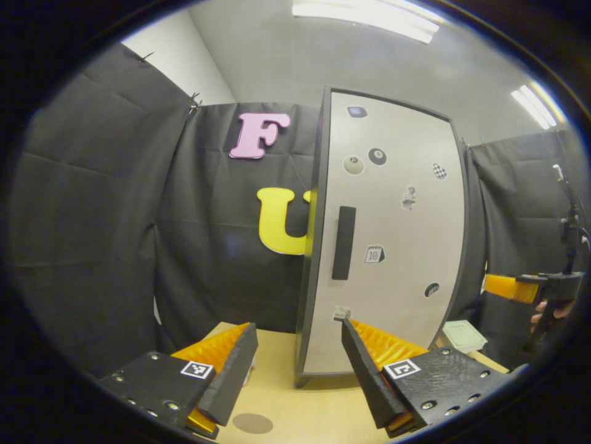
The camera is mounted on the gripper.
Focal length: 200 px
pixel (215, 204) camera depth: 0.863 metres.
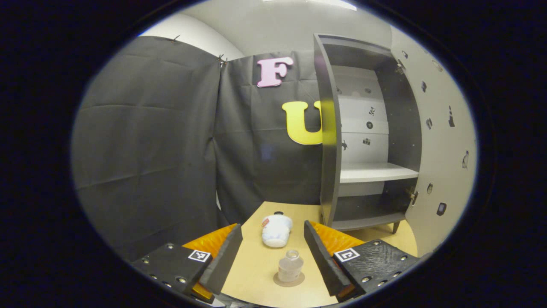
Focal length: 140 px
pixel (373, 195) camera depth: 0.586 metres.
